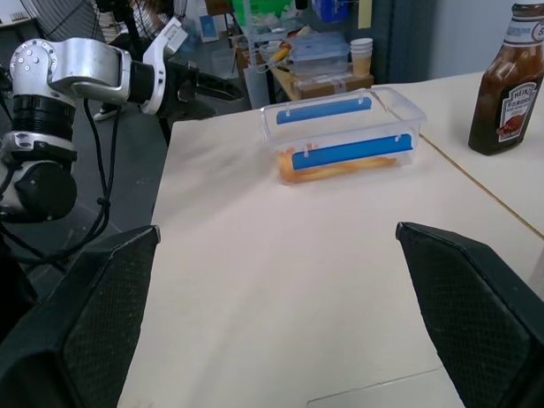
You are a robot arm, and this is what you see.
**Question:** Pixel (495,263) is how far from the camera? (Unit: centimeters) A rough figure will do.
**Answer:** about 7 cm

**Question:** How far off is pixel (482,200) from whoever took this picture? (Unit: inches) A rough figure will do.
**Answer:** about 15 in

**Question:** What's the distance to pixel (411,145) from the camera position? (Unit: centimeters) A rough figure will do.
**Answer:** about 42 cm

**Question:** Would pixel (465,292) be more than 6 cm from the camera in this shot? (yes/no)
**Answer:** yes

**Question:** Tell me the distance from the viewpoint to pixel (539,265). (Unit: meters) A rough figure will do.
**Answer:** about 0.20 m

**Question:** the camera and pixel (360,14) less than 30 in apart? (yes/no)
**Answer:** no

